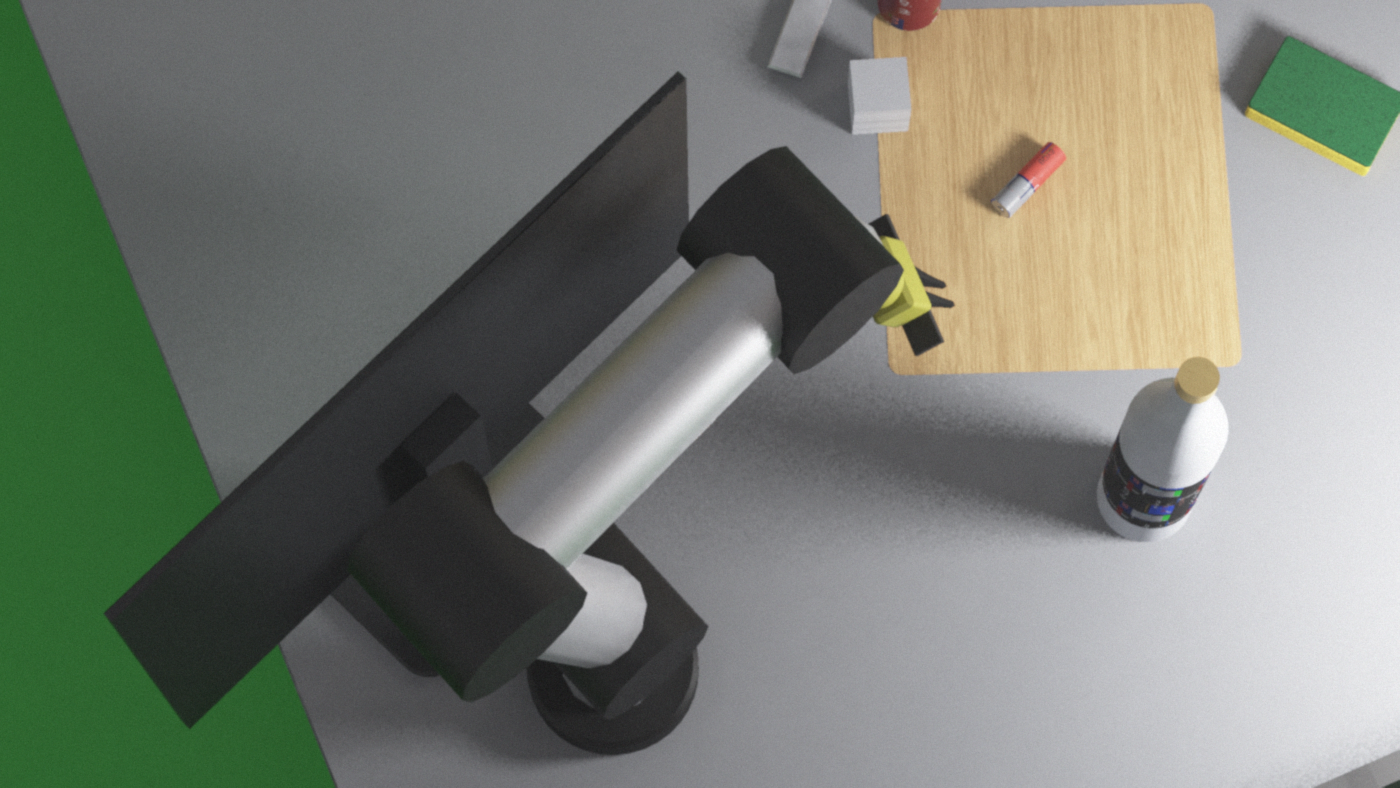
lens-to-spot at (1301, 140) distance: 2.65 metres
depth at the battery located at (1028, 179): 2.63 metres
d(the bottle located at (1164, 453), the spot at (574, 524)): 0.56 metres
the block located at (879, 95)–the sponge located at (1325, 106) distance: 0.37 metres
